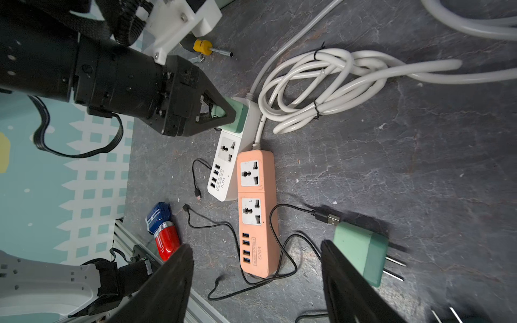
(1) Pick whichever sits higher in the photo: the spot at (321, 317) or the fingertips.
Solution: The fingertips.
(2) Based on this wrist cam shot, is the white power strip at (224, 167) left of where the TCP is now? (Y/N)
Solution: Y.
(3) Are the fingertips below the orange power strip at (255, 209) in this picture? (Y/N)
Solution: Y.
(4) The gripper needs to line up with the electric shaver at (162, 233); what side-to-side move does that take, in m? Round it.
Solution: Left by 0.20 meters.
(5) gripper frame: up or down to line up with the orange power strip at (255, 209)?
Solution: Down.
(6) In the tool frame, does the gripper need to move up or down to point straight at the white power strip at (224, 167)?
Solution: Down.
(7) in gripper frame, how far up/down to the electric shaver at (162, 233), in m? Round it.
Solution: Down by 0.23 meters.
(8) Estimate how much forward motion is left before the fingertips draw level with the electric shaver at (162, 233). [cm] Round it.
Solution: 22 centimeters.
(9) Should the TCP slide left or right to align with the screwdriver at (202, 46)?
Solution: Left.
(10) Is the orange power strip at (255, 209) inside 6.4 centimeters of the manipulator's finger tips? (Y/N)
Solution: N.
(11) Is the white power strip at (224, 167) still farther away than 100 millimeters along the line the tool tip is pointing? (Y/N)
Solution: Y.
